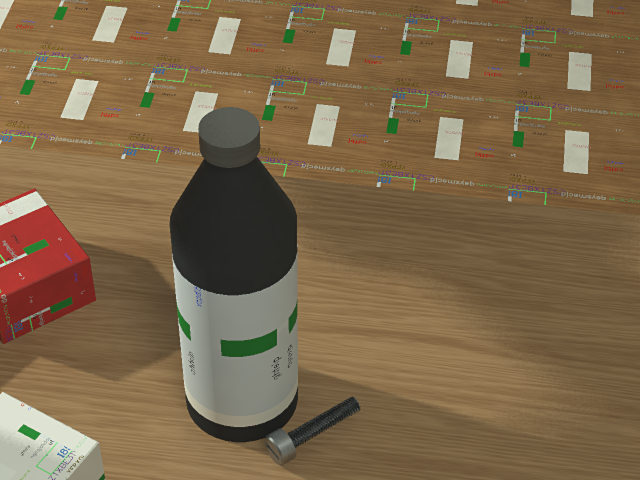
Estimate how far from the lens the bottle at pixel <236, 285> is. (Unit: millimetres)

Close to 745mm.

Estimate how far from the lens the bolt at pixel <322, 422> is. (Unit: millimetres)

Close to 837mm.

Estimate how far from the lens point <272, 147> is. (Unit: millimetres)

Close to 1969mm.

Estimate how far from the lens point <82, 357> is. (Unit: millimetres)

Close to 885mm.

